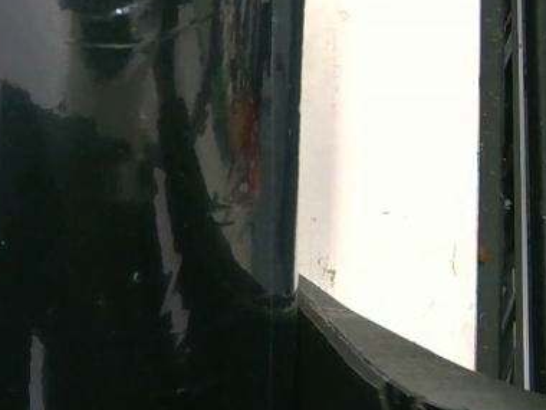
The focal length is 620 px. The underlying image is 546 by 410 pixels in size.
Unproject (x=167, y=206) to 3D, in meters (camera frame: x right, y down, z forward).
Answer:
(-0.015, 0.000, 0.087)

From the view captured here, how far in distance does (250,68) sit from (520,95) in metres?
0.277

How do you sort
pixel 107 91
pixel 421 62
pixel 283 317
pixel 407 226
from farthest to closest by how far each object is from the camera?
pixel 421 62 > pixel 407 226 > pixel 283 317 > pixel 107 91

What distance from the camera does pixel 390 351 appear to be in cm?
9.5

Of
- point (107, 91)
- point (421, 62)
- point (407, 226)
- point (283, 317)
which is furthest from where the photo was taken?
point (421, 62)

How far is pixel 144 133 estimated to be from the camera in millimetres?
84

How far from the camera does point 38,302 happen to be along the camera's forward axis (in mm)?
88

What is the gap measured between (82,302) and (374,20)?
286 mm

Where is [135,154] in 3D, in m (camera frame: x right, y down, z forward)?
(-0.019, -0.007, 0.084)

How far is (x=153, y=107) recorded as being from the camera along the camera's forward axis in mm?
83

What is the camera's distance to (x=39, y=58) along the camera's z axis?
3.03 inches

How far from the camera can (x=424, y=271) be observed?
30.3cm

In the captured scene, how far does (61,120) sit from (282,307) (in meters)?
0.049

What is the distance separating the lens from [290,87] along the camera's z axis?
0.100m

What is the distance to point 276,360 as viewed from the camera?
0.350 ft

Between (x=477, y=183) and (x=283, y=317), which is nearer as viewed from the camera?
(x=283, y=317)

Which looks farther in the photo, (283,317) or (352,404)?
(283,317)

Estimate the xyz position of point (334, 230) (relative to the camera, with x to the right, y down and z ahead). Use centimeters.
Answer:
(2.7, 1.2, 30.5)

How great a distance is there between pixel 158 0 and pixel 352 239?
0.235m

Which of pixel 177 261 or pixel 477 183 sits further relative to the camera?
pixel 477 183

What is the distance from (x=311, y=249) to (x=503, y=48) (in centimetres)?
14.6

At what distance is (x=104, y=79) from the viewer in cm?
8.0

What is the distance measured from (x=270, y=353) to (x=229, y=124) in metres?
0.040
